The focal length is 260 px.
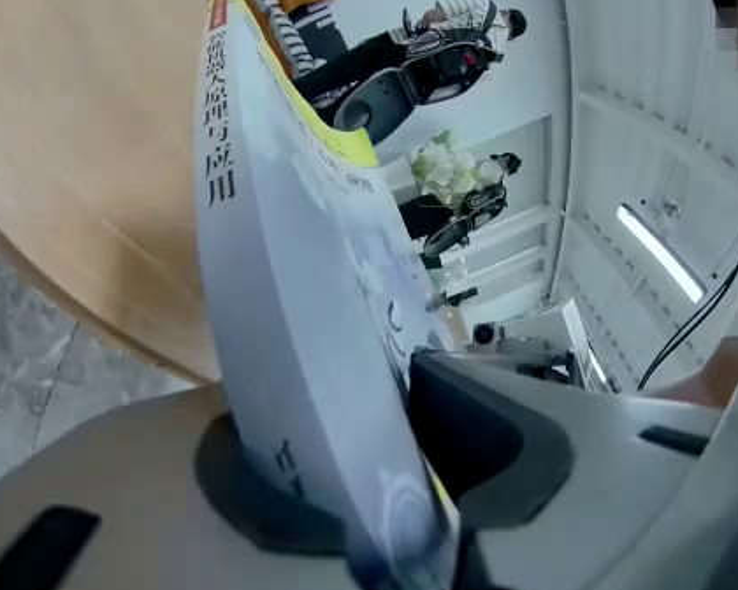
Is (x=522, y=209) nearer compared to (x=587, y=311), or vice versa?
(x=522, y=209)

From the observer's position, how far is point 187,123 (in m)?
0.221

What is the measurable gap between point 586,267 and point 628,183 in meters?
2.121

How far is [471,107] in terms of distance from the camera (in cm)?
201.6

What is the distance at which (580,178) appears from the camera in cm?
269.2

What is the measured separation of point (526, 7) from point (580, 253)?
12.684 feet

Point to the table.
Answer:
[14, 85]

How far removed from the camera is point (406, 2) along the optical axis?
1.219m

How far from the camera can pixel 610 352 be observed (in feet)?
11.809

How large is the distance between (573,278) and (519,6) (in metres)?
4.746

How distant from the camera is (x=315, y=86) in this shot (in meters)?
0.998

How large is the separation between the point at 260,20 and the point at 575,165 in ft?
12.026

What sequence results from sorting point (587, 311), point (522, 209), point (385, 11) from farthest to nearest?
point (587, 311), point (522, 209), point (385, 11)

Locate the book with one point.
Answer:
[296,246]

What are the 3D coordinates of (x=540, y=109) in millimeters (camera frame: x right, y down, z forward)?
(1893, -1948, 2080)

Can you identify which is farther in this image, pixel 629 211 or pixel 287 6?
pixel 629 211

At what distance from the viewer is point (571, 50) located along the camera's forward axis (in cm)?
138.5

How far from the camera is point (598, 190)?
2.549 meters

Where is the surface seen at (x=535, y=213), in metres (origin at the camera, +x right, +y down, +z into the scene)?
(2.569, -1.170, 3.490)
